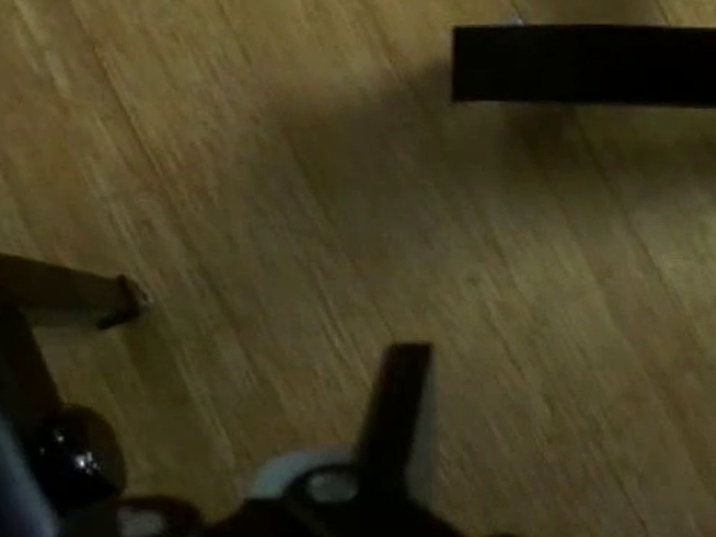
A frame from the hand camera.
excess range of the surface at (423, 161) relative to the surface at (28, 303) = 27.7 cm
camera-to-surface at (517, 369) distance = 107.8 cm
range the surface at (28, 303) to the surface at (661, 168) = 62.5 cm
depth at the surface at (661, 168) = 108.1 cm
